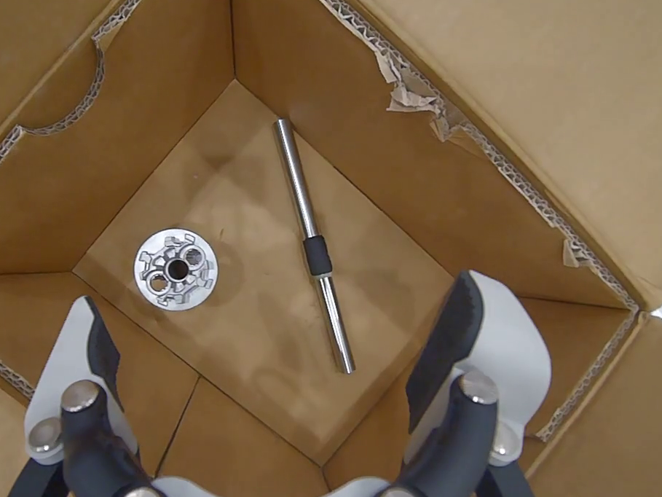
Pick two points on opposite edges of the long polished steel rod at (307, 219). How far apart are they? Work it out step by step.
Physical size ≈ 22.8 cm
Opposite edges: (282, 118), (346, 374)
Size in the image = sqrt((346 - 282)^2 + (374 - 118)^2) = 264 px
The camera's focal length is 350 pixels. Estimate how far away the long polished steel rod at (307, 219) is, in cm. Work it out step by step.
Depth = focal length * physical size / size in the image = 350 * 22.8 / 264 = 30.2 cm
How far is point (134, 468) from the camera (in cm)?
6.7
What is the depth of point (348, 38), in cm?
16.7
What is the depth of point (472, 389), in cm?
7.4
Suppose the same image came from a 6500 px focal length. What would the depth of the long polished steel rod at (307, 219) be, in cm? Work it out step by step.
Depth = focal length * physical size / size in the image = 6500 * 22.8 / 264 = 561.4 cm
